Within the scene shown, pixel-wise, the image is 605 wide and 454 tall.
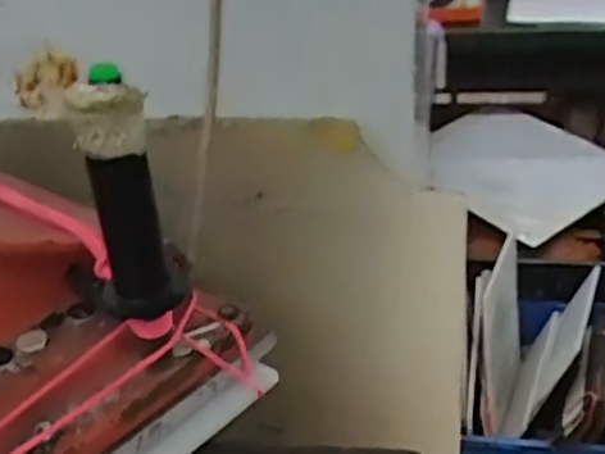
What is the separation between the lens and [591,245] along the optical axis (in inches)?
101.70

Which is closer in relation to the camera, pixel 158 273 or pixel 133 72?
pixel 158 273

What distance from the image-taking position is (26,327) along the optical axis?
49.6cm

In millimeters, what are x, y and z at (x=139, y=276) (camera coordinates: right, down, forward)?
(-93, 28, 446)

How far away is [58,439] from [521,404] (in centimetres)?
206.3

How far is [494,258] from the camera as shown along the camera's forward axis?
2244 millimetres

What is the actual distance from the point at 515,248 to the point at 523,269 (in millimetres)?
110

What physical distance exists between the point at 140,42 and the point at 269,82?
18.8cm

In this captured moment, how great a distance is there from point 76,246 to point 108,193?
0.244 feet

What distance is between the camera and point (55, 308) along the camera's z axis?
507 mm

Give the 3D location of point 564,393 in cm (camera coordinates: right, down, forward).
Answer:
(63.9, 40.5, 189.0)

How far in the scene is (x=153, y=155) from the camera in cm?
68.8

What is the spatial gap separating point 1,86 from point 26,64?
3.9 cm

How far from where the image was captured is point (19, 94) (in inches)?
28.50

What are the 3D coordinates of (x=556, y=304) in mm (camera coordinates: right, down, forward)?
(746, 227, 2274)

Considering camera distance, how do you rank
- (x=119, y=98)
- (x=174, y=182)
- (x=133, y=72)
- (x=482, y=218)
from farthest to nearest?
(x=482, y=218) → (x=133, y=72) → (x=174, y=182) → (x=119, y=98)

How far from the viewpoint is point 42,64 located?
2.297 ft

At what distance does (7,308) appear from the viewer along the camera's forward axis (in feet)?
1.576

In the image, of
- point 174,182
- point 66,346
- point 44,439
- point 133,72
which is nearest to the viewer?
point 44,439

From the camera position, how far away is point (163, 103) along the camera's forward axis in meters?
0.898

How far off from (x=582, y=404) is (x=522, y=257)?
70.0cm

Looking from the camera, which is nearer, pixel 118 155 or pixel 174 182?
pixel 118 155

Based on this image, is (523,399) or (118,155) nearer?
(118,155)
